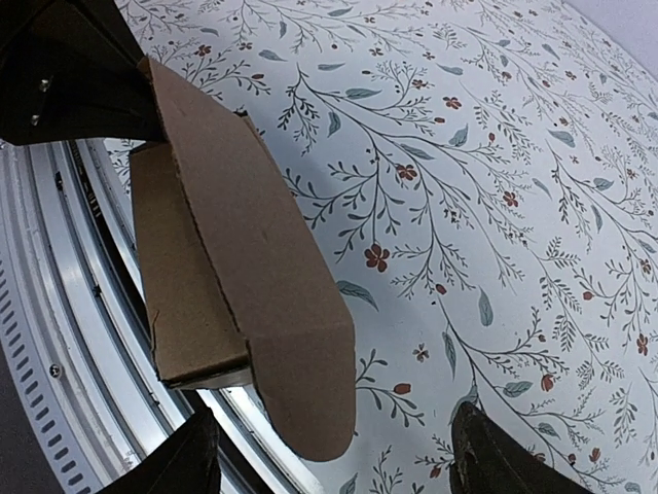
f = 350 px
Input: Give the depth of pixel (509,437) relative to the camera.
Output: ~6.8 centimeters.
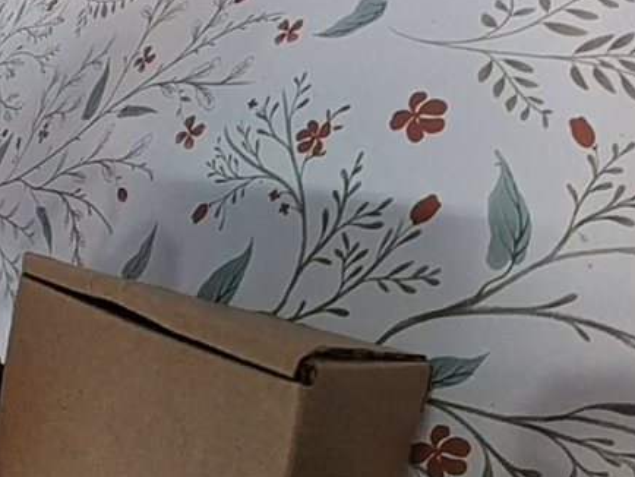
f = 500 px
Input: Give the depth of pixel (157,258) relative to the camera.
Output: ~18.4 centimeters.
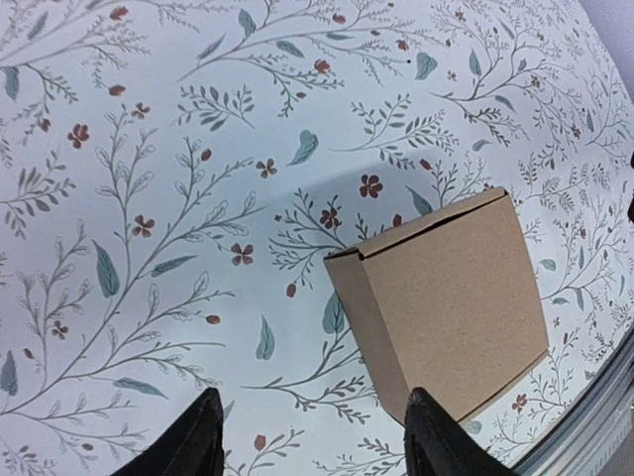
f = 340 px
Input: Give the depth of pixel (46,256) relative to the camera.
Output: ~16.5 centimeters.
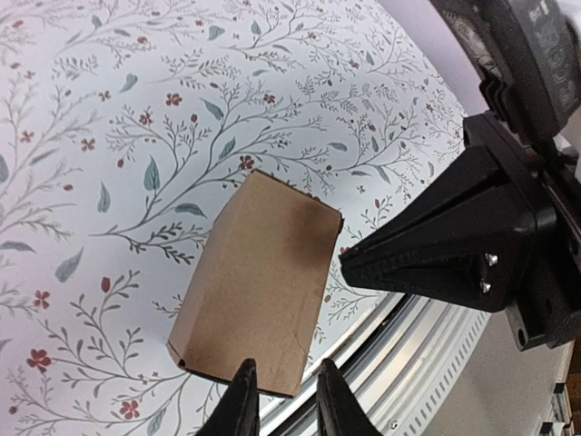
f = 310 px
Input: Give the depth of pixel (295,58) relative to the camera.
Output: ~36.6 centimeters.
